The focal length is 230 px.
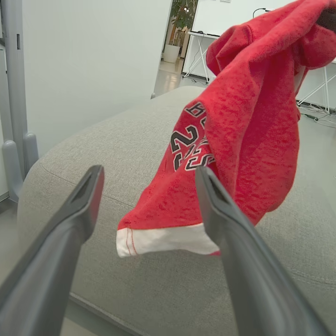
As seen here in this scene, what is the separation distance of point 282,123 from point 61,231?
176 mm

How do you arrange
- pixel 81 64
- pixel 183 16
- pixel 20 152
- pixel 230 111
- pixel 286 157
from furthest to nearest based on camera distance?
pixel 183 16, pixel 81 64, pixel 20 152, pixel 286 157, pixel 230 111

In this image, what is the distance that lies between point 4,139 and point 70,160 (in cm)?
32.2

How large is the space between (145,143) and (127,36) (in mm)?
730

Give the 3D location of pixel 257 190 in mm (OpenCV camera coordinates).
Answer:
(70, 17, 188)

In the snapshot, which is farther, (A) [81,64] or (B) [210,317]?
(A) [81,64]

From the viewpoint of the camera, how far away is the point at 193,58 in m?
3.660

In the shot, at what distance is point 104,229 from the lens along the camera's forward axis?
31.7 centimetres

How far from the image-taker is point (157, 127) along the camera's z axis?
0.500 m

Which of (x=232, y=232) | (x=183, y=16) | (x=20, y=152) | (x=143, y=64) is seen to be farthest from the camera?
(x=183, y=16)

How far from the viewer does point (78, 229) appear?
0.075m

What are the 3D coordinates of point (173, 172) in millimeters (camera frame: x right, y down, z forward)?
(4, 3, 171)

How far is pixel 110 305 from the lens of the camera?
365 millimetres

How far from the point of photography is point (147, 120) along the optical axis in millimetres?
536

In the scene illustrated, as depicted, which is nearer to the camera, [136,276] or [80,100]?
[136,276]

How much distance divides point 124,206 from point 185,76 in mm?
3887

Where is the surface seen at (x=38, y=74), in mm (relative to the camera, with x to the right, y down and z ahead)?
(-351, -255, 576)

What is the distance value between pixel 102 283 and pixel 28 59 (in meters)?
0.553

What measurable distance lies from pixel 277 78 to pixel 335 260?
10.42 inches

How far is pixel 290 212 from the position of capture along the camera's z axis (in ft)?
1.150

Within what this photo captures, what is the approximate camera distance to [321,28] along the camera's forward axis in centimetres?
17.4

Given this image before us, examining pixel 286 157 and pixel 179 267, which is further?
pixel 179 267

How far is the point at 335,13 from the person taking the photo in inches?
6.96
